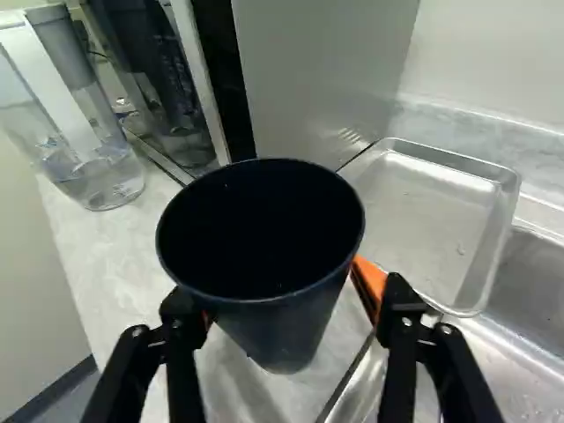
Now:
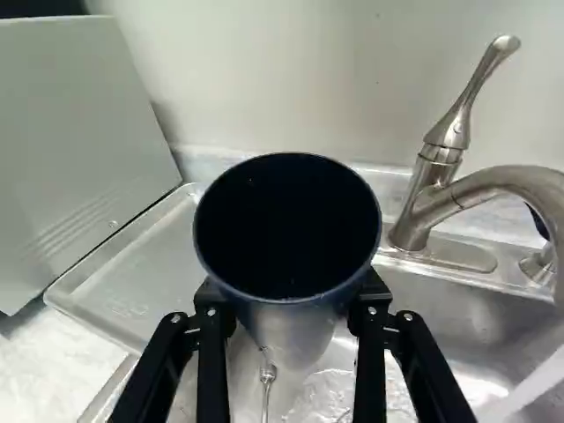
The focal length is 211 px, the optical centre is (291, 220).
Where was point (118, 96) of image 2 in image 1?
[404, 14]
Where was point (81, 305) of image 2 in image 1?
hidden
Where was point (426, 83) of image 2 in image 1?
out of view
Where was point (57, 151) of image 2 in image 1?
[355, 62]
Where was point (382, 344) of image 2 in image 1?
on the gripper
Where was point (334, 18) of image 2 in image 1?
out of view
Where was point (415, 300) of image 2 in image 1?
out of view
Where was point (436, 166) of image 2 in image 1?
out of view
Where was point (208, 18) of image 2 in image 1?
out of view
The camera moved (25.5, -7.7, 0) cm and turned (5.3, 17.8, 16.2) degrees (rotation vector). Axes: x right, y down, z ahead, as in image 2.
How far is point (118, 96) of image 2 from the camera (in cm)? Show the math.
Match in image 1: (404, 14)
Lens distortion: too large to triangulate
Depth by eye ≈ 32.7 cm
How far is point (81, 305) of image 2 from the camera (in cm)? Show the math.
Match in image 1: hidden, so can't triangulate
Depth by eye ≈ 29.2 cm
